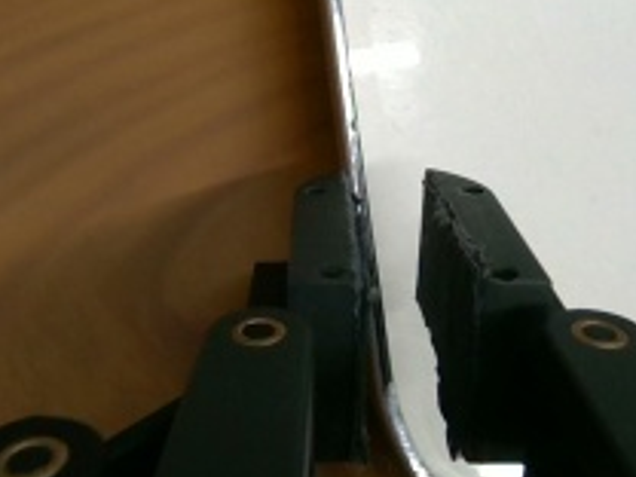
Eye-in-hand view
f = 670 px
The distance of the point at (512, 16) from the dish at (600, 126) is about 0.04 m.
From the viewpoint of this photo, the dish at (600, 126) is 0.16 m away.
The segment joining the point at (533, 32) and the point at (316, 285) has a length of 0.12 m.
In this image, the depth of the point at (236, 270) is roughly 0.12 m.
